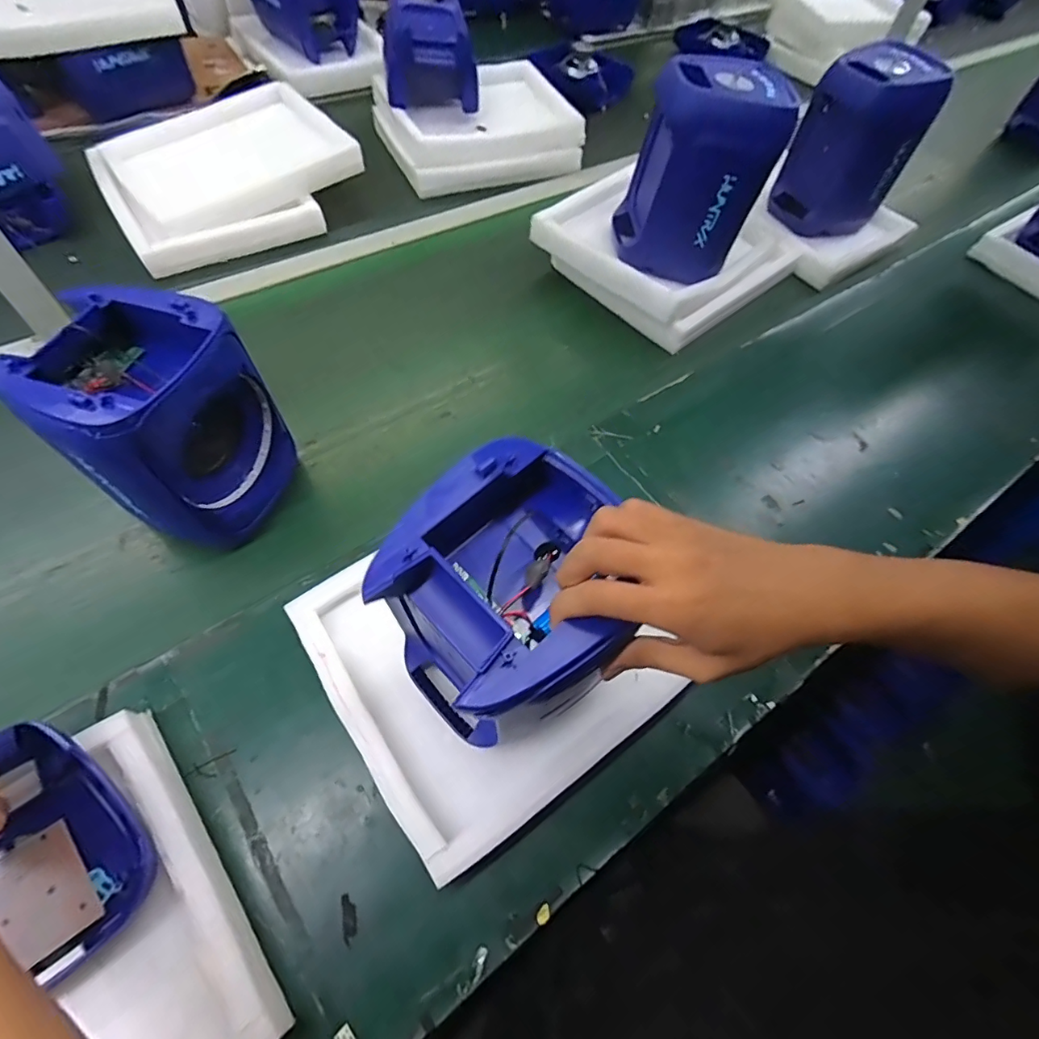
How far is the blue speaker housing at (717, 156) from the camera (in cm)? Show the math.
Edges: (742, 58), (669, 281)
Physical span ≈ 34.8 cm
Span in pixels = √((742 − 669)² + (281 − 58)²) = 235 px
Focal length ≈ 510 px
Distance = focal length × physical span ÷ span in pixels = 510 × 34.8 ÷ 235 = 75.5 cm
